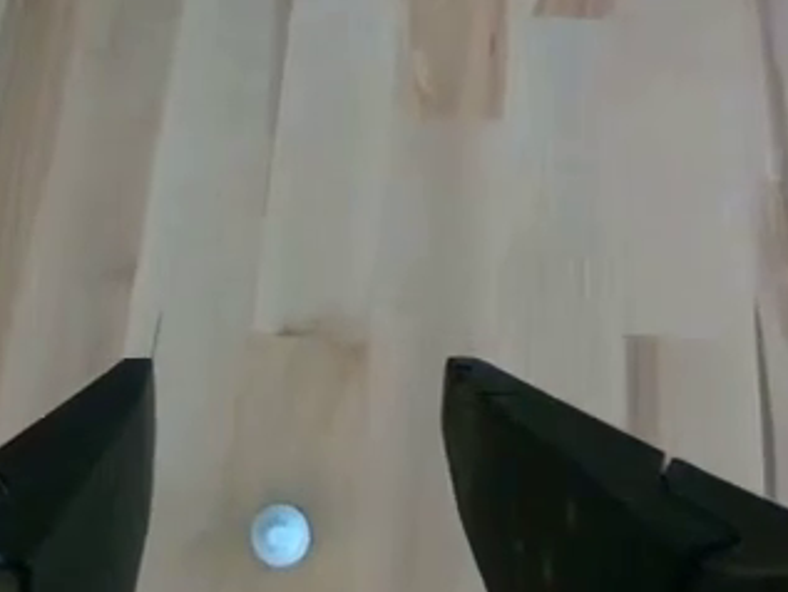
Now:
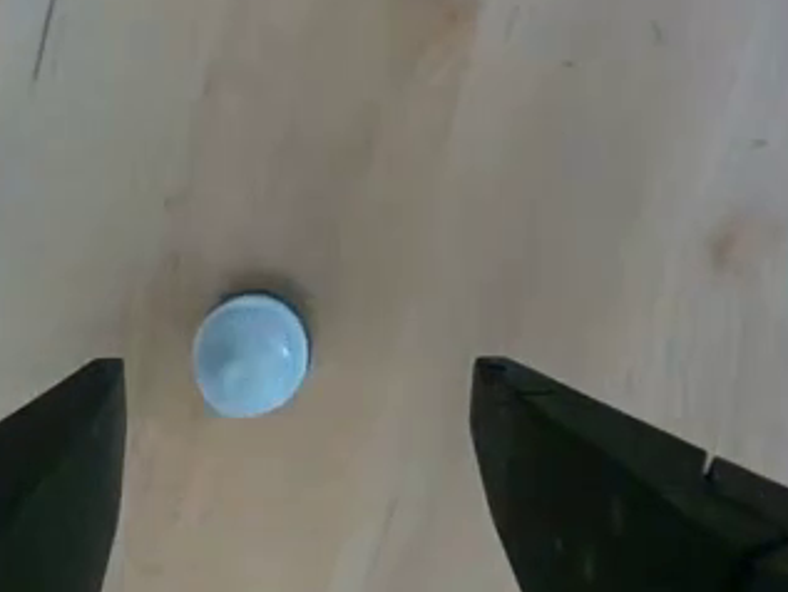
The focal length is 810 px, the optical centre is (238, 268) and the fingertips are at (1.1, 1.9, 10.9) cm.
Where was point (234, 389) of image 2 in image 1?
[273, 547]
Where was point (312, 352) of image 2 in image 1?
[313, 535]
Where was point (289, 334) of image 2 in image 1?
[300, 522]
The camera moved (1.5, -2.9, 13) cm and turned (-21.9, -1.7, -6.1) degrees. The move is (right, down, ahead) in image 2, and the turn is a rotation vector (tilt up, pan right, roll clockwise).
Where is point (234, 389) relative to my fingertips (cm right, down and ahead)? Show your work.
Match in image 1: (273, 547)
Lens distortion: small
Corrected for the turn = (273, 547) rotated by (21.9, 1.7, 6.1) degrees = (283, 231)
Parallax in y = 231 - 389 = -158 px
Pixels from centre = 231 - 268 = -37 px
Depth = (focal length * move down - pixels from centre * move ahead) / parallax = (810 * (-2.9) - (-37) * 13) / (-158) = (-2349 - (-481)) / (-158) = -1868 / (-158) = 11.8 cm
Right of the camera = (x - centre x) * depth / focal length = (234 - 238) * 11.8 / 810 = -0.1 cm
Down from the camera = (y - centre y) * depth / focal length = (389 - 268) * 11.8 / 810 = 1.8 cm
From the fingertips = (right, down, depth) - fingertips = (-0.1, 1.8, 11.8) - (1.1, 1.9, 10.9) = (-1.2, -0.1, 0.9) cm
Between the fingers? maybe
